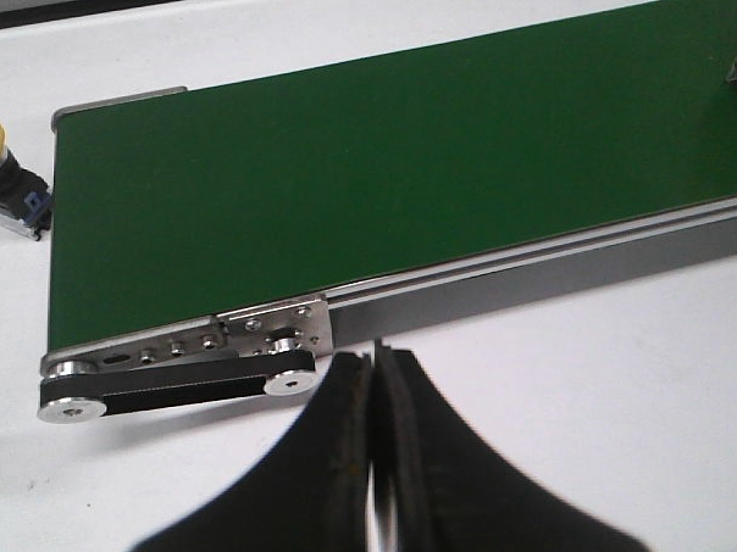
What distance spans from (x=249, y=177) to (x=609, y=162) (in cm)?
19.3

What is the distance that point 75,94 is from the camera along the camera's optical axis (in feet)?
1.491

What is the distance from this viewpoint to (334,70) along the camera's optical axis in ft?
1.179

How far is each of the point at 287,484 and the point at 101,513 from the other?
28.4 cm

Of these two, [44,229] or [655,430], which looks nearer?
[655,430]

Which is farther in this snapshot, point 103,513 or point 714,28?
point 714,28

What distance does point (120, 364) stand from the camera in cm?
28.4

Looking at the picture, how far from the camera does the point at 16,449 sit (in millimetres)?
326

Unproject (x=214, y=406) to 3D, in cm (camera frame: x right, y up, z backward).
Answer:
(-8.5, -7.2, -33.4)

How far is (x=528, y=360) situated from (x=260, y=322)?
15.3cm

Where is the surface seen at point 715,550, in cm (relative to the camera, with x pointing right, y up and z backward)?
(16.5, -13.0, -29.0)

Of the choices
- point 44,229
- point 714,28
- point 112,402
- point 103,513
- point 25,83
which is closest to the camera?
point 112,402

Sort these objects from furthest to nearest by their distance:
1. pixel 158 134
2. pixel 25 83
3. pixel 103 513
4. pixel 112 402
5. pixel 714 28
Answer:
pixel 25 83 → pixel 714 28 → pixel 158 134 → pixel 103 513 → pixel 112 402

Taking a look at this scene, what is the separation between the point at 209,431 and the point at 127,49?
0.324 metres

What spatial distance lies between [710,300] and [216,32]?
0.409 meters

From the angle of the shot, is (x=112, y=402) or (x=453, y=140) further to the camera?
(x=453, y=140)

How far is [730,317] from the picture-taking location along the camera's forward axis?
34.8 cm

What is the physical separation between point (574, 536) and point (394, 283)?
0.772 feet

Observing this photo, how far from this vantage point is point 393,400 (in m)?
0.098

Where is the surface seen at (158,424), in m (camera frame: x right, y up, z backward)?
(-0.114, -0.080, -0.330)

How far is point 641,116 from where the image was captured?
13.12 inches

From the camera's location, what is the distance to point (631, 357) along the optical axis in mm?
338

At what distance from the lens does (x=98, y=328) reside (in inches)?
11.08
